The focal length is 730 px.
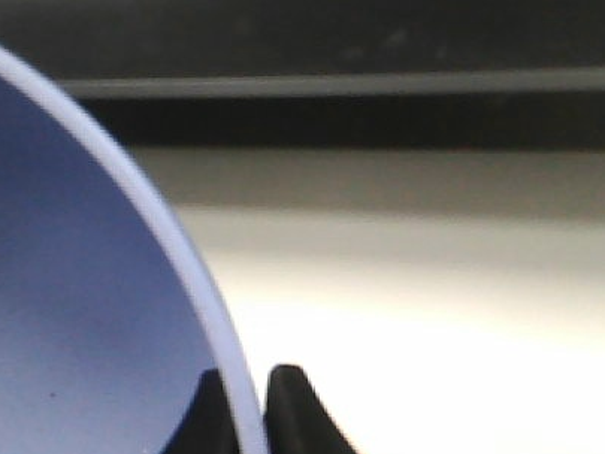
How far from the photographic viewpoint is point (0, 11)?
14.16 inches

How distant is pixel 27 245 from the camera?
0.488ft

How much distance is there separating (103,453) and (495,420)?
0.22 metres

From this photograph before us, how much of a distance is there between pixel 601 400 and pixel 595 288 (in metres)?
0.05

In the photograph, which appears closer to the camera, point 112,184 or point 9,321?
point 112,184

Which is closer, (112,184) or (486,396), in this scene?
(112,184)

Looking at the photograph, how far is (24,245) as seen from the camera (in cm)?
14.9

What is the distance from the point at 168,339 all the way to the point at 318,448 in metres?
0.06

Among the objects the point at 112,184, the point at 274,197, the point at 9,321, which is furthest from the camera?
the point at 274,197

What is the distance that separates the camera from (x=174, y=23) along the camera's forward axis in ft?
1.05

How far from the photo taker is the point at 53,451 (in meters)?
0.15

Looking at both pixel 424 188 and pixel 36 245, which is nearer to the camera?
pixel 36 245

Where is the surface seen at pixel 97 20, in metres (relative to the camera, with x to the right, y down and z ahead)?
(-0.095, -0.096, 0.335)

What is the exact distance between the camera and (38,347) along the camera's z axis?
6.02 inches

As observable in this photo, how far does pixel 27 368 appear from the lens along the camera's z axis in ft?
0.50

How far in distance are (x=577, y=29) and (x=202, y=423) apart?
220 millimetres

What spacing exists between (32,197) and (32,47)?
213mm

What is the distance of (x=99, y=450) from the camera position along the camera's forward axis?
5.87 inches

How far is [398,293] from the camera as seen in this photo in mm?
334

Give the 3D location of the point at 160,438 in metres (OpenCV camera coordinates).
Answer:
(-0.029, 0.043, 0.147)

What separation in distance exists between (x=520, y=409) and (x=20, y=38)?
0.924 feet

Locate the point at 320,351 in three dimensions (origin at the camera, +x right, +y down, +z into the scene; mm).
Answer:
(8, 58, 342)

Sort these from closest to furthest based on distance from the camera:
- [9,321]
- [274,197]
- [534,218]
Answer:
[9,321] → [534,218] → [274,197]
